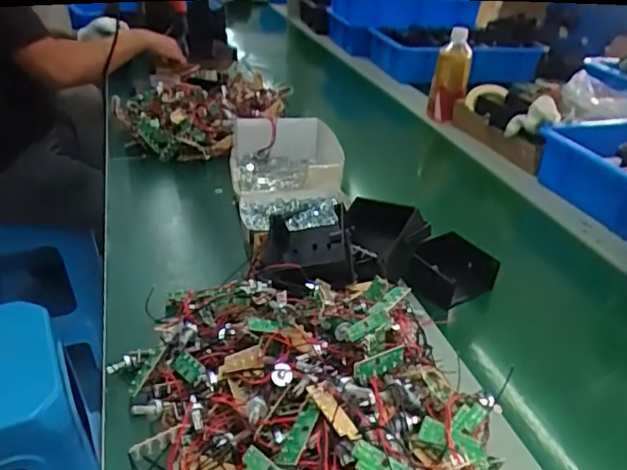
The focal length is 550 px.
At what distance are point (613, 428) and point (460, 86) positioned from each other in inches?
27.42

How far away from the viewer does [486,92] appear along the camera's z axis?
3.745ft

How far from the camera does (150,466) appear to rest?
41.1 centimetres

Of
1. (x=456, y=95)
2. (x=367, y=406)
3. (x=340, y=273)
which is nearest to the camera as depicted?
(x=367, y=406)

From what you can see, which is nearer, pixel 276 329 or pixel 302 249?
pixel 276 329

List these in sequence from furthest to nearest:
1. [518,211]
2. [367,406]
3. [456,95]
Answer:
[456,95]
[518,211]
[367,406]

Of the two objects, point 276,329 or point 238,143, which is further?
point 238,143

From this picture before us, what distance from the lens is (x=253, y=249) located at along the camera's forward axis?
2.161 feet

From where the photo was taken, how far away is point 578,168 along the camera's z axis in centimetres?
84.7

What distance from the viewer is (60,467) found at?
85.1 centimetres

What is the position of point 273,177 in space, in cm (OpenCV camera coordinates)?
(-6.4, -9.1, 87.5)

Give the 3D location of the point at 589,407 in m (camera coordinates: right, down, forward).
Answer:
(0.386, 0.241, 0.771)

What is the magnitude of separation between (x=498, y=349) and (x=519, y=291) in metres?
0.106

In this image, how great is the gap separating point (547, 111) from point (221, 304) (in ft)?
2.208

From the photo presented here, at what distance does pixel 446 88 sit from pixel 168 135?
57.2 centimetres

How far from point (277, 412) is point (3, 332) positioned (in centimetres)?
69.4

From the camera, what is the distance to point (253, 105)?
1075mm

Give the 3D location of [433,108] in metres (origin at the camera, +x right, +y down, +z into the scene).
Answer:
(0.250, -0.264, 1.152)

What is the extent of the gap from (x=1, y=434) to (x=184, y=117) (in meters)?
0.550

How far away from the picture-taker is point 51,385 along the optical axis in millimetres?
819

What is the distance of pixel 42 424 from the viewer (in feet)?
2.674

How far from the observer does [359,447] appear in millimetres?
349
